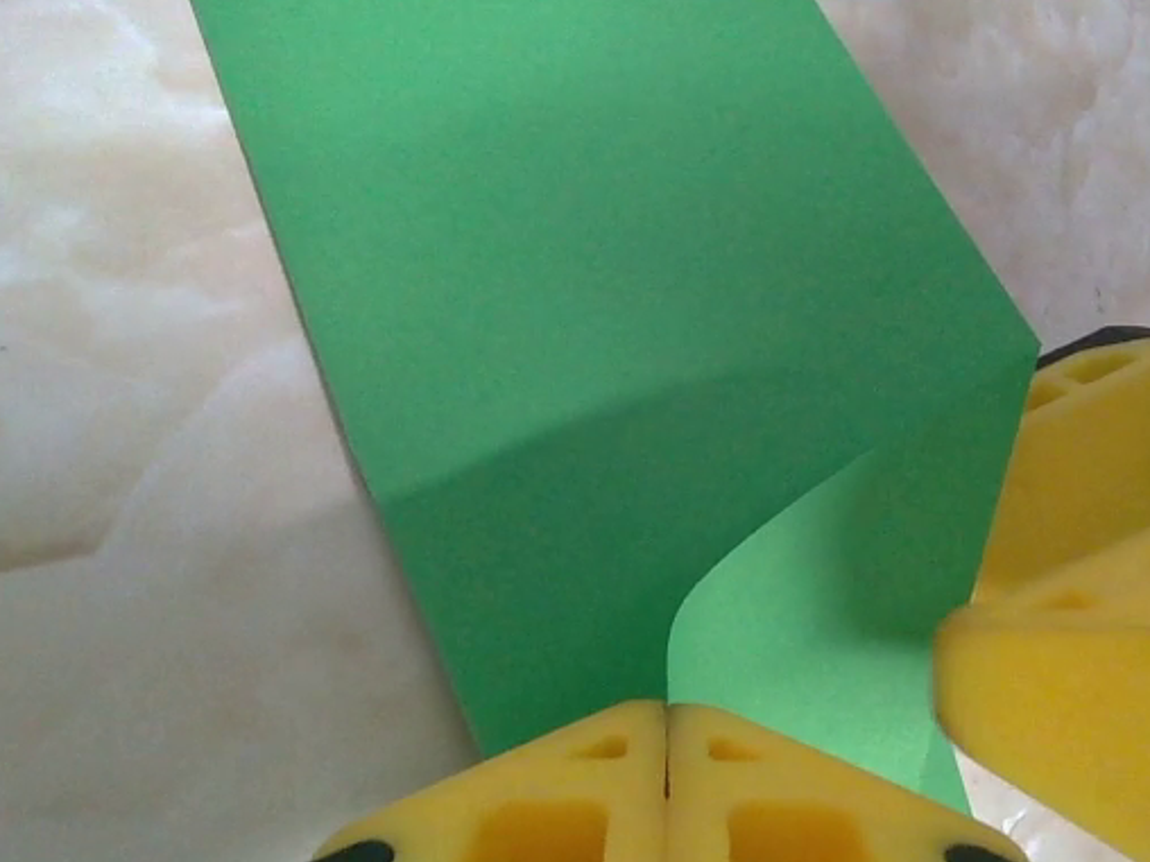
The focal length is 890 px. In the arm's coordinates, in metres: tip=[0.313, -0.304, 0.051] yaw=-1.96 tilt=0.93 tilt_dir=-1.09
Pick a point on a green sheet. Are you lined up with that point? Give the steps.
Green sheet: pixel (625, 261)
Where the gripper would land if lowered vertically: (516, 723)
Error right in the image ≈ 0.014 m
Error up in the image ≈ 0.066 m
Image right, in the arm's axes = (cos(yaw), sin(yaw)) = (cos(-1.96), sin(-1.96)) = (-0.379, -0.925)
Image up, in the arm's axes = (-sin(yaw), cos(yaw)) = (0.925, -0.379)
Move = error right × image right + error up × image up = 0.014 × (-0.379, -0.925) + 0.066 × (0.925, -0.379) = (0.056, -0.038) m
New position = tip + move = (0.313, -0.304) + (0.056, -0.038) = (0.369, -0.342) m
Length of the move = √(0.056² + (-0.038)²) = 0.068 m
Lined up (within 0.02 m)? 0.068 ≥ 0.02, so no
